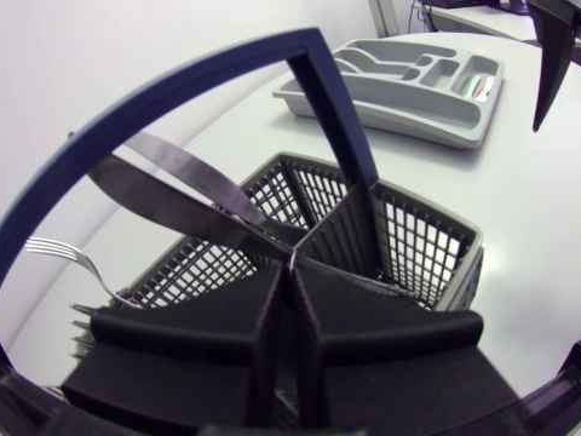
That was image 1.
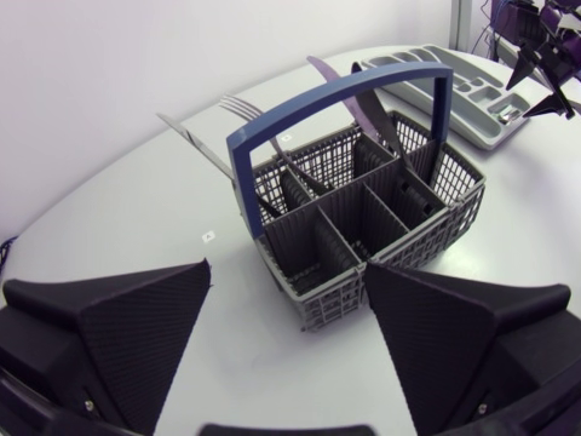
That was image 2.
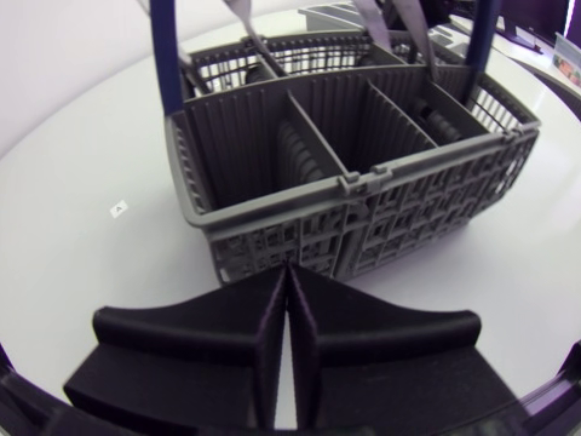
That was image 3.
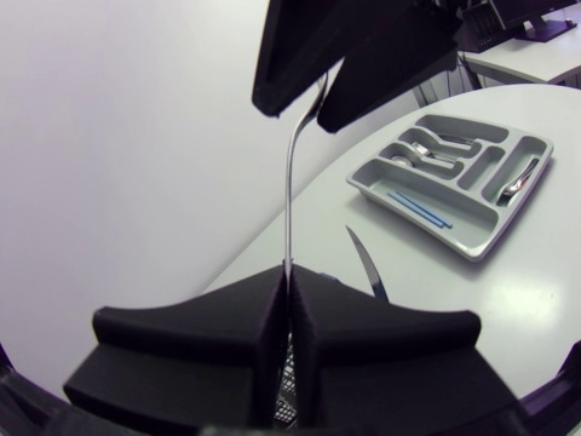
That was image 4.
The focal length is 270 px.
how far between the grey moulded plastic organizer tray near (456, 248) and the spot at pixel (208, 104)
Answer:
Roughly 65.0 cm.
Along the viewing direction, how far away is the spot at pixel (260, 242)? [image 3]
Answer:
Roughly 11.5 cm.
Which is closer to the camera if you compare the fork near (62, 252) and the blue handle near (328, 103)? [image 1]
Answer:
The blue handle.
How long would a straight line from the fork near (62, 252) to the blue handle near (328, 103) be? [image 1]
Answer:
Roughly 19.4 cm.
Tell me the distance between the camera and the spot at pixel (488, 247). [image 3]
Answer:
Roughly 20.2 cm.
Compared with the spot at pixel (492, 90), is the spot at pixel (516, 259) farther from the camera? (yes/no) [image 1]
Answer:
No.
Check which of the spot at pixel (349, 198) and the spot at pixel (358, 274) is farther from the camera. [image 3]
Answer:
The spot at pixel (358, 274).
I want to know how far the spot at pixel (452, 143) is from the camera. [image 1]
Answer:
Roughly 28.8 cm.
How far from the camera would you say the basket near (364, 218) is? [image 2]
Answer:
Roughly 28.2 cm.
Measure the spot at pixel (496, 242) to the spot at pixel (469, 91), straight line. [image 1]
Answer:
Roughly 28.3 cm.
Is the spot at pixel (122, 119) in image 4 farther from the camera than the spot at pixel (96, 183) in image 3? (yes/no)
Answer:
Yes.
